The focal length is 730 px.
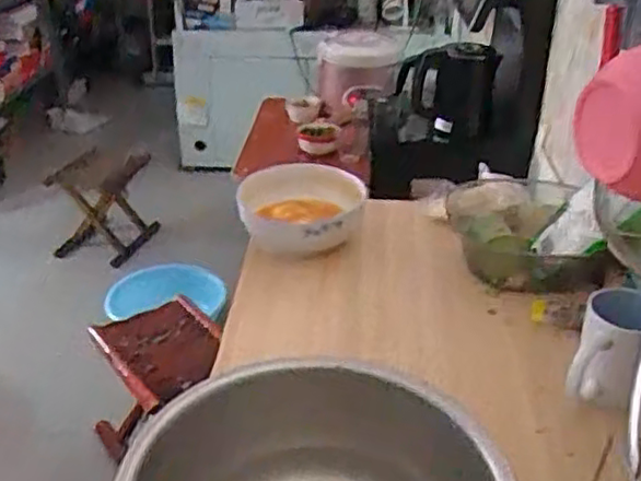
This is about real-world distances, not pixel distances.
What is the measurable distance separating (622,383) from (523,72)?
0.825 m

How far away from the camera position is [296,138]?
2.072 meters

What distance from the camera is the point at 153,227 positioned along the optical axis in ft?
8.316

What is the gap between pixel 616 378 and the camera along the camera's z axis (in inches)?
28.94

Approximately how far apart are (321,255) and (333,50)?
131.8cm

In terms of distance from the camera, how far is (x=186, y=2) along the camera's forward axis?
2.737 m

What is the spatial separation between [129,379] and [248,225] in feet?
2.022

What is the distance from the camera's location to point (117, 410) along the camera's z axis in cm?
235.0

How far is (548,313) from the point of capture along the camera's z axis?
881 mm

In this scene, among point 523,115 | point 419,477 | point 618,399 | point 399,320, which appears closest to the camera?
point 419,477

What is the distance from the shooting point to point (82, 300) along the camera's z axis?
2403 millimetres

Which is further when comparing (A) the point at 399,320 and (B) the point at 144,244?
(B) the point at 144,244

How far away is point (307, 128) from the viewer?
2.032 m

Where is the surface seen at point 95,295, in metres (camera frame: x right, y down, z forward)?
(-0.740, 0.181, 2.391)

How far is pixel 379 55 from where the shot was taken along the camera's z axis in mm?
2036

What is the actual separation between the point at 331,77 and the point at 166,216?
793mm

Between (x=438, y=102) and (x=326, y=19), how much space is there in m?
1.186

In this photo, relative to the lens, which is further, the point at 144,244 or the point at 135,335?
the point at 144,244

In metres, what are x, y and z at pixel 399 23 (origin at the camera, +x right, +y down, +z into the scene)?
(0.291, -0.796, 2.649)

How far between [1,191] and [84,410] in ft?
2.812

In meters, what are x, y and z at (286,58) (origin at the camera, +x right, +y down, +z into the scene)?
(-0.128, -0.679, 2.689)

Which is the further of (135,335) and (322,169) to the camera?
(135,335)

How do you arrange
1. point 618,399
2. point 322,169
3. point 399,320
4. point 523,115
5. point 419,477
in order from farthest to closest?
point 523,115 → point 322,169 → point 399,320 → point 618,399 → point 419,477
